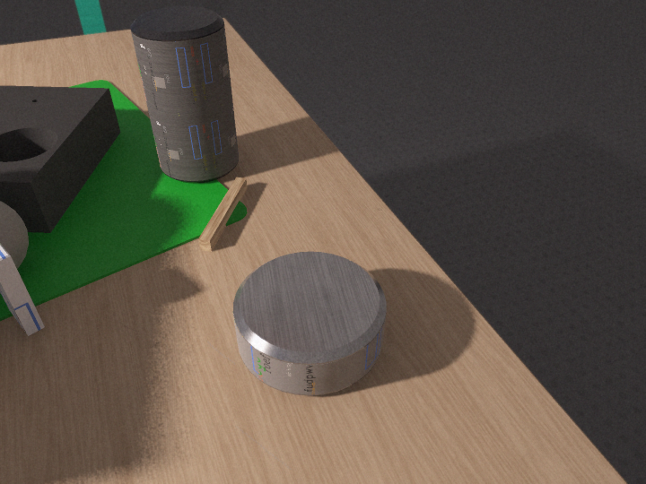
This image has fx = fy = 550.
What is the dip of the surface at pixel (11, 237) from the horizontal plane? Approx. 75°.
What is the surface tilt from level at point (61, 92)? Approx. 0°.
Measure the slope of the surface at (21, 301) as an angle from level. Approx. 90°.
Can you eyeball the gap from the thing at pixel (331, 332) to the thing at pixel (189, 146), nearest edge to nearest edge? Approx. 0.139 metres.
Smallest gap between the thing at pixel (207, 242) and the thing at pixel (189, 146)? Approx. 0.014 metres.
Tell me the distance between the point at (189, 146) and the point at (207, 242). Approx. 0.087 metres.
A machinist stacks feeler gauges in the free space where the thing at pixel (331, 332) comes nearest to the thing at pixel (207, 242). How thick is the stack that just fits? Approx. 0.063 metres.
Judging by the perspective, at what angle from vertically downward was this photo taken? Approx. 50°.
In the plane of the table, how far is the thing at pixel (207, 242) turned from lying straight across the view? Approx. 78°.
